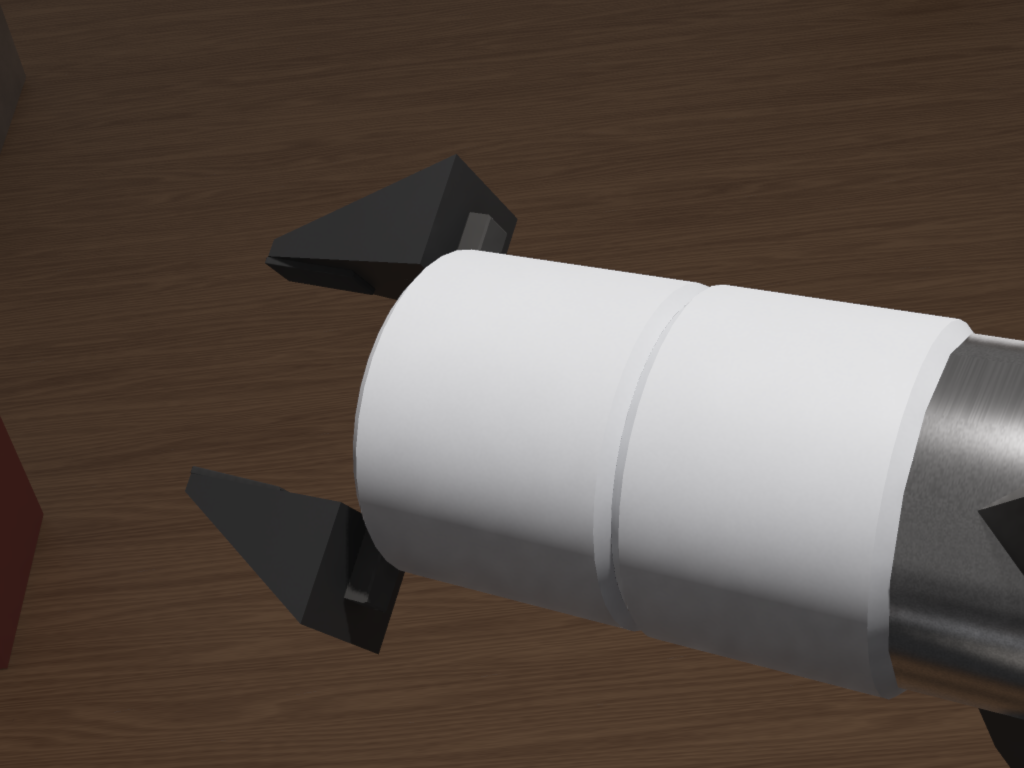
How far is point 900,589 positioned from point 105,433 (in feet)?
5.757

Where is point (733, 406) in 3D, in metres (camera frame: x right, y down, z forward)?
(0.041, 0.004, 0.296)

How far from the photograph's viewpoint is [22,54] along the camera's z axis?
2.640 meters

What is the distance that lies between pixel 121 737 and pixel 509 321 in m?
1.396

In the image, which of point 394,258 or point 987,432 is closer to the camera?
point 987,432

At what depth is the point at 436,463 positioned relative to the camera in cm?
32.2

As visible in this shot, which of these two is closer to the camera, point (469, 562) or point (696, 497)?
point (696, 497)

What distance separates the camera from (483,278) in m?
0.337

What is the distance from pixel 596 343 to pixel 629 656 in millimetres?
1342

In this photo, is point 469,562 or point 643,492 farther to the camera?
point 469,562

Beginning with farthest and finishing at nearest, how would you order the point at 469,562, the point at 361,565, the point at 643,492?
the point at 361,565 → the point at 469,562 → the point at 643,492

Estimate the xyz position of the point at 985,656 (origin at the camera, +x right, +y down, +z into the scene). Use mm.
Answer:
(82, 47, 280)

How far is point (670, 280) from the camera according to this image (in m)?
0.334

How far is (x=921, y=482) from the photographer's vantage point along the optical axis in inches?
11.03

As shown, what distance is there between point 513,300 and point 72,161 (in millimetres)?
2186

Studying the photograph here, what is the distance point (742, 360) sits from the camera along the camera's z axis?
301mm

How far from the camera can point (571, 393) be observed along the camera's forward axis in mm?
310

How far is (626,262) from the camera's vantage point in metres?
2.084

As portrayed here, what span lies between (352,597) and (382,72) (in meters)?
2.204

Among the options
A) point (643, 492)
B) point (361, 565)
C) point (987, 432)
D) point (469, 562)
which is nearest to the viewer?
point (987, 432)

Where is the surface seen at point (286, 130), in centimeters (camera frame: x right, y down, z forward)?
(-33.5, -37.7, 239.3)

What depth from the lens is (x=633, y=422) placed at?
30.3cm

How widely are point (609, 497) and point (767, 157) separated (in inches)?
77.58
